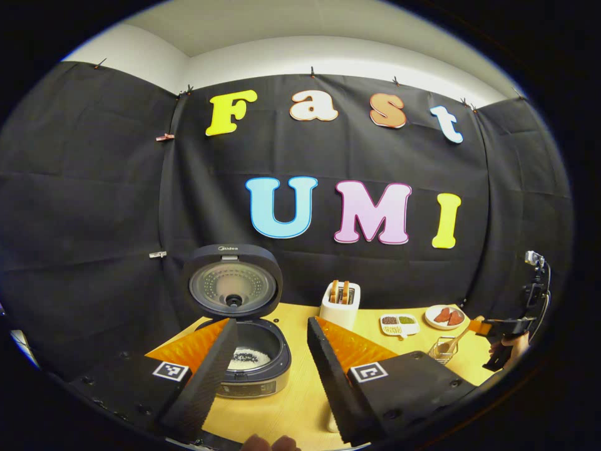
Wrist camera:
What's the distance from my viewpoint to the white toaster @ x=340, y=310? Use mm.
approx. 582 mm
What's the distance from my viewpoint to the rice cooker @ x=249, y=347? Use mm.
approx. 433 mm
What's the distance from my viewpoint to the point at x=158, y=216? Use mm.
approx. 882 mm
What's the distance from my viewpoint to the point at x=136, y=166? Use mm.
approx. 723 mm
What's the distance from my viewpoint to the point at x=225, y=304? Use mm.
approx. 437 mm
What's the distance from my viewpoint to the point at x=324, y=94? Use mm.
approx. 852 mm
